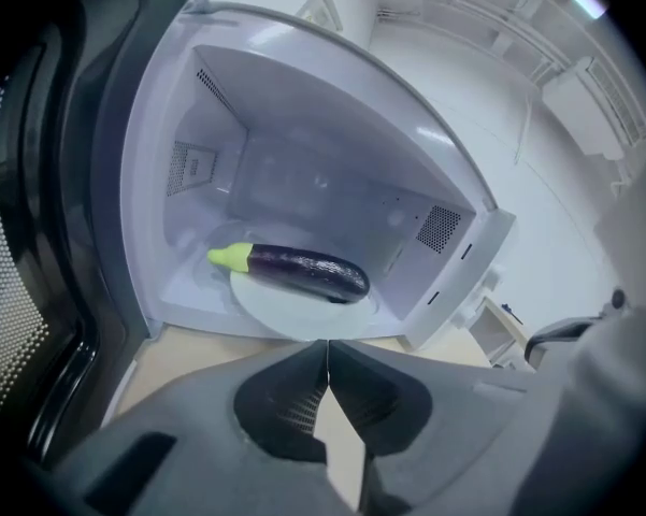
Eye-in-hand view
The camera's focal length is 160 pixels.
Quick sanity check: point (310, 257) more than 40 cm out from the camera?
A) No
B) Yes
A
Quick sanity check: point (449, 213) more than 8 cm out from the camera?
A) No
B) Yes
B
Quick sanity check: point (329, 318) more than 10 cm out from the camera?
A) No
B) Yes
B
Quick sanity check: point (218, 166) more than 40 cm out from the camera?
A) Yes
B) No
B
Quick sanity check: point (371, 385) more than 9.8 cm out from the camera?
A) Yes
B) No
B
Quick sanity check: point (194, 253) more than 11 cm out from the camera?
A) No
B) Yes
B
